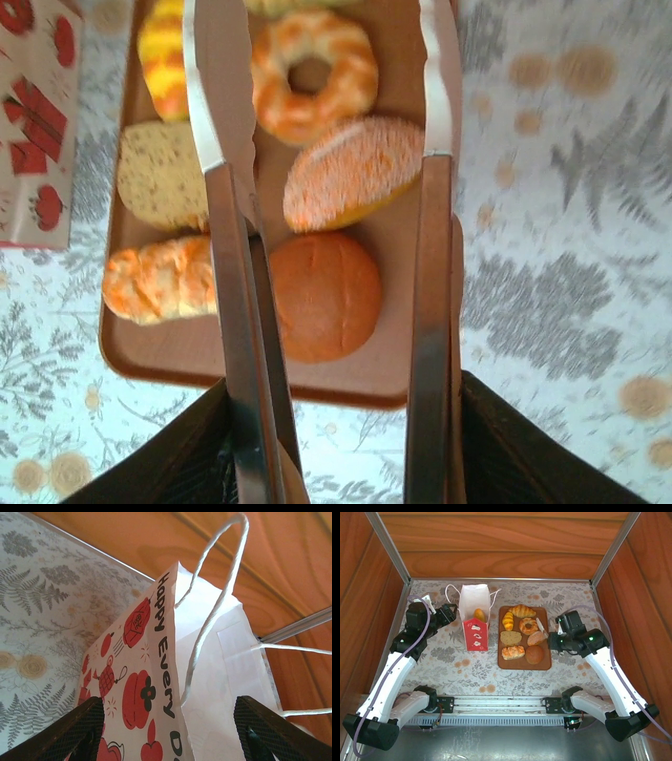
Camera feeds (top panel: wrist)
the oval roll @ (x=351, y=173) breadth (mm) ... 64
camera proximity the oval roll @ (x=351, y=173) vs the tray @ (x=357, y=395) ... oval roll
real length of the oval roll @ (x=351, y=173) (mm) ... 112
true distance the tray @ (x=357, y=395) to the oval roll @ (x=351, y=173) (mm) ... 163
